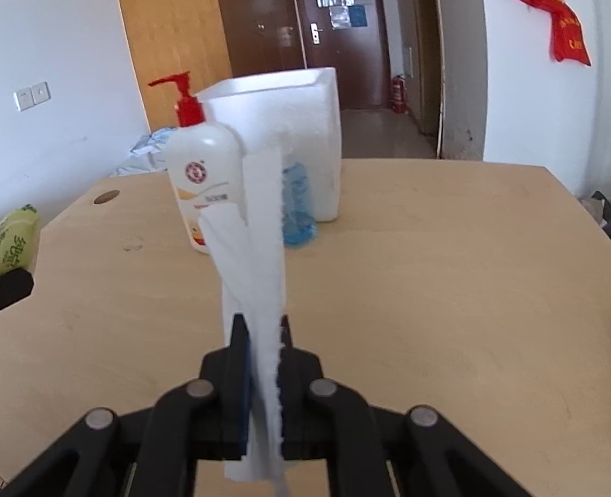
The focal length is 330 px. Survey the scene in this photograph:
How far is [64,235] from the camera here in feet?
1.459

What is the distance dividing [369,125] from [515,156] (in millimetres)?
2003

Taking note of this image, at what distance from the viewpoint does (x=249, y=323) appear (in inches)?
4.20

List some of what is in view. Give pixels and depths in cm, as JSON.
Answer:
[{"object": "foam box", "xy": [286, 127], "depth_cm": 32.4}]

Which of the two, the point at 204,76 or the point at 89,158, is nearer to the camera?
the point at 89,158

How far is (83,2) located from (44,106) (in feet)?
2.025

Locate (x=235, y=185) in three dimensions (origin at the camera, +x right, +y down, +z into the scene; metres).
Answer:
(-0.067, -0.061, 0.311)

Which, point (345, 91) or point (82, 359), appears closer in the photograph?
point (82, 359)

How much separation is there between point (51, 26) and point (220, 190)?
4.765 ft

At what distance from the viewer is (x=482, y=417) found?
18.2cm

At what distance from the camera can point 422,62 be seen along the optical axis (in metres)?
2.444

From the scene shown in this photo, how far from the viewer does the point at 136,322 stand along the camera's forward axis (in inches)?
11.07

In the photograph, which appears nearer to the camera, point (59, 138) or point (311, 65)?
point (59, 138)

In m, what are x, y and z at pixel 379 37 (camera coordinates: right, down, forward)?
(0.963, -2.448, 3.252)

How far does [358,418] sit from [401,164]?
0.504 m

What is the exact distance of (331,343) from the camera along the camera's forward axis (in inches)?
9.94

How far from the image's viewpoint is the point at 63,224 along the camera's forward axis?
476 mm

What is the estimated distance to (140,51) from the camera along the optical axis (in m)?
1.420
